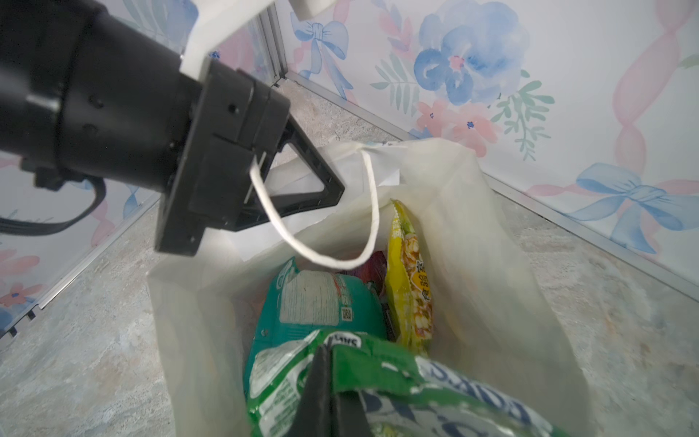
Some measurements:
If I jog the gripper right, will it be heading toward the green packet near <378, 378>? Reply YES or NO. Answer: YES
Which way do we move the yellow packet near <410, 288> to line it up with the gripper, right or left in the photo? Answer: left
Looking at the green packet near <378, 378>, would the yellow packet near <410, 288> have to come closer to the camera or go farther from it to end up there? Answer: closer
What direction should the gripper shift laterally to get farther from the teal packet near <314, 302>? Answer: right
Compared with the teal packet near <314, 302>, is the green packet near <378, 378> farther from the camera or closer to it? Answer: closer
